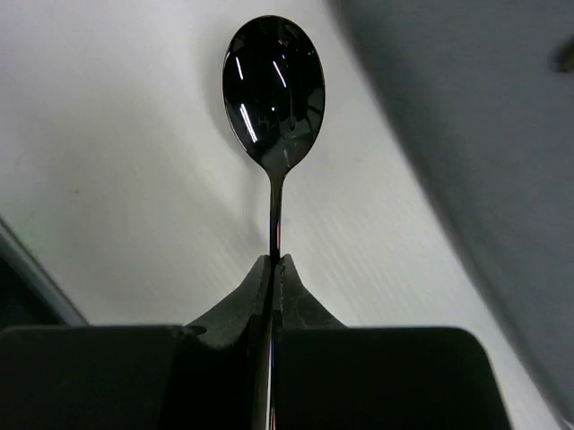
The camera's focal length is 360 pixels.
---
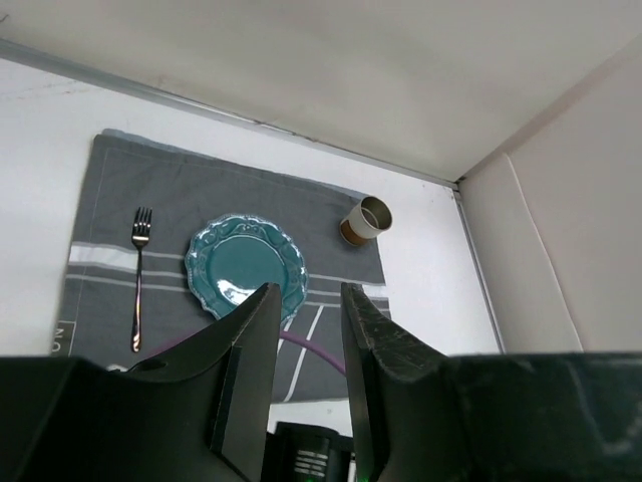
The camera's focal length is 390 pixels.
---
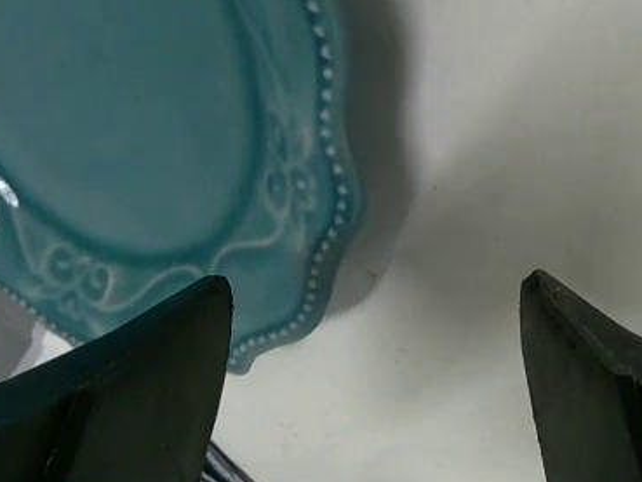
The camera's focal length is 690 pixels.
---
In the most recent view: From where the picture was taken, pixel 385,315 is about 200 mm away.
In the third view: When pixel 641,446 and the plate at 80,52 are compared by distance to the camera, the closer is pixel 641,446.
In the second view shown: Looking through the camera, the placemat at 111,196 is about 582 mm away.
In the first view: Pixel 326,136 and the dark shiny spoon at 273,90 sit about 44 mm from each other.
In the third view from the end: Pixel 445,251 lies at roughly 186 mm from the camera.
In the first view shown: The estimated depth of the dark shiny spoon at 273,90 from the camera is 142 mm.
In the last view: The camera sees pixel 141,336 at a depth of 110 mm.
